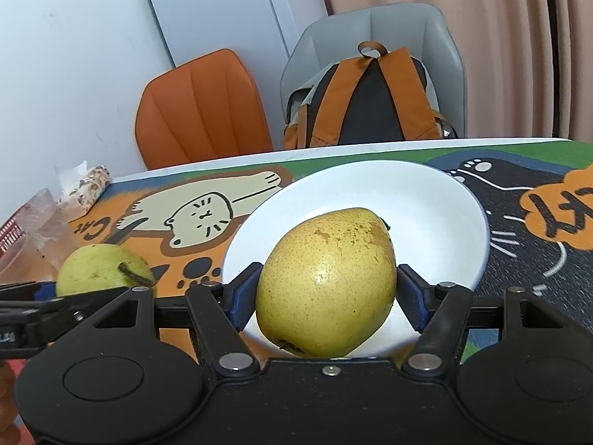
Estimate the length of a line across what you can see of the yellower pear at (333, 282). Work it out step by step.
Real size ≈ 5.3 cm
Opposite edges: (258, 282), (396, 282)
Size in the image = 396 - 258 = 138 px
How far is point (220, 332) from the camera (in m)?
0.07
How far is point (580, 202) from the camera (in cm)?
24.1
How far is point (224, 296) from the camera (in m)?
0.10
